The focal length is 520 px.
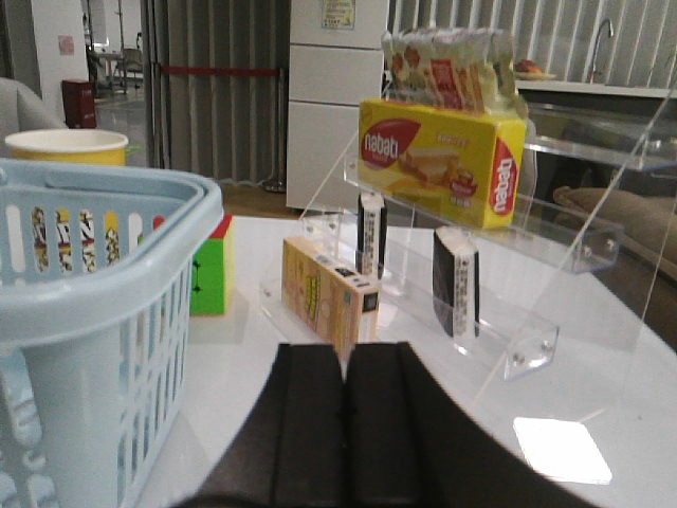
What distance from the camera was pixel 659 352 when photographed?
565 millimetres

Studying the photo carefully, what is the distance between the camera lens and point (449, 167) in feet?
1.54

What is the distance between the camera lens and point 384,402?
0.09 m

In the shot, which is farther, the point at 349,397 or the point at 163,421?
the point at 163,421

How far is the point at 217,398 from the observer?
0.45 meters

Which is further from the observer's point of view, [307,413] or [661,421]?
[661,421]

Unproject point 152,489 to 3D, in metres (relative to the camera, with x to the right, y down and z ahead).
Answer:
(-0.124, 0.168, 0.356)

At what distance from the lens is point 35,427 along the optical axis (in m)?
0.25

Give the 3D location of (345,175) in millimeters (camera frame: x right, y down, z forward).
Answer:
(12, -77, 603)

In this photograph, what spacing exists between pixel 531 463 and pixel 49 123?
161.6 centimetres

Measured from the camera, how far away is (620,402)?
18.83 inches

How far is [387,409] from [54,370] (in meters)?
0.20

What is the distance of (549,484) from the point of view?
0.07 metres

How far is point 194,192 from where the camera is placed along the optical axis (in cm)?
38.5

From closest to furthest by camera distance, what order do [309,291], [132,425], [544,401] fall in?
[132,425]
[544,401]
[309,291]

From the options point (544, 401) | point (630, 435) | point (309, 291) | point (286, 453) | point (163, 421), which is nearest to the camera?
point (286, 453)

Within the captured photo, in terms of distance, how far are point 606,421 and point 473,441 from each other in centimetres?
44.7

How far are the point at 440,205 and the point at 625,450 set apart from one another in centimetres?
25.0

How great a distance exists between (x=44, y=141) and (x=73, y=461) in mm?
408

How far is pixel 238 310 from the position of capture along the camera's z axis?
1.968ft

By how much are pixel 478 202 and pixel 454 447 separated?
39.4 centimetres

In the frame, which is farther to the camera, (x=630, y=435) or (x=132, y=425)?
(x=630, y=435)

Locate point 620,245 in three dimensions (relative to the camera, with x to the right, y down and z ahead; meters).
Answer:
(0.215, 0.003, 0.397)
